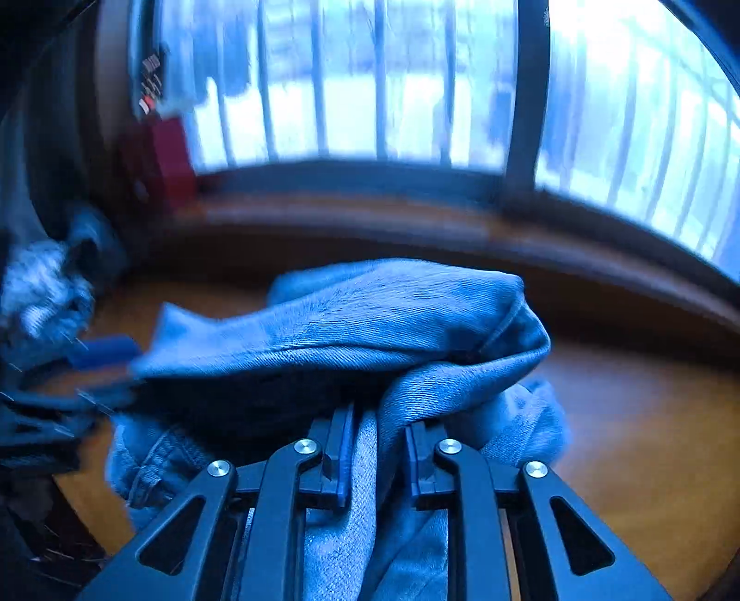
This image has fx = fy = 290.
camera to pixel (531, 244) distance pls 30.6cm
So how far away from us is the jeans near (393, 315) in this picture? 9.9cm
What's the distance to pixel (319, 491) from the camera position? 6.2cm
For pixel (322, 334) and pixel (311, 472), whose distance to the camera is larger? Pixel (322, 334)
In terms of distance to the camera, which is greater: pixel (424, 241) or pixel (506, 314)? Pixel (424, 241)
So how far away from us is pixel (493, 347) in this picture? 10.8cm
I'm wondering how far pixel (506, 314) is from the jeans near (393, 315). 4.8cm
